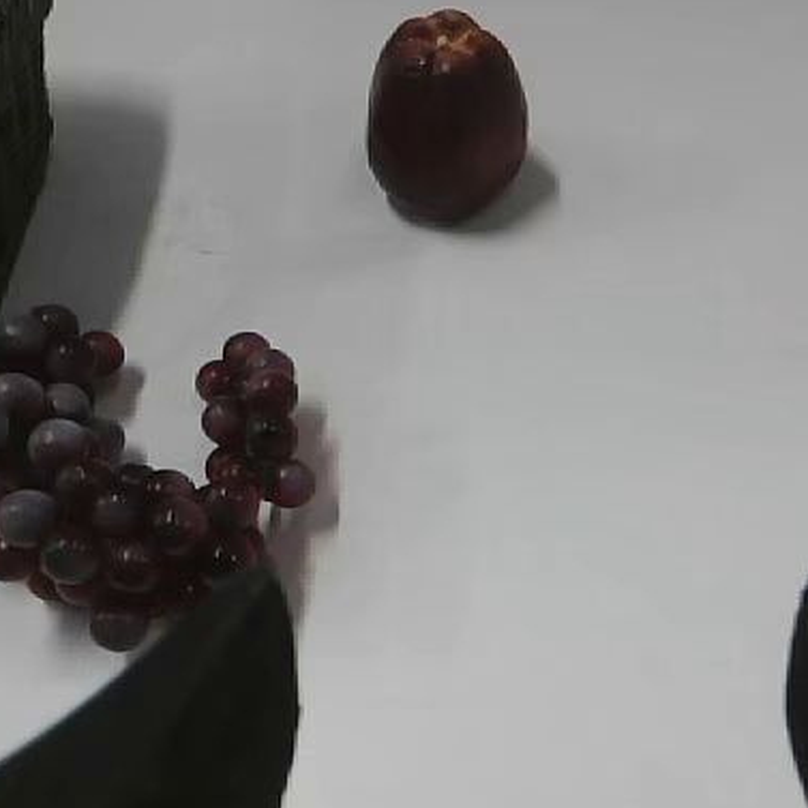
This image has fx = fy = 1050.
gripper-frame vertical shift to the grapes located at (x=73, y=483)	7.6 centimetres down
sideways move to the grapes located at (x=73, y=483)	14.2 centimetres left
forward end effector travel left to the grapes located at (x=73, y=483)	19.3 centimetres
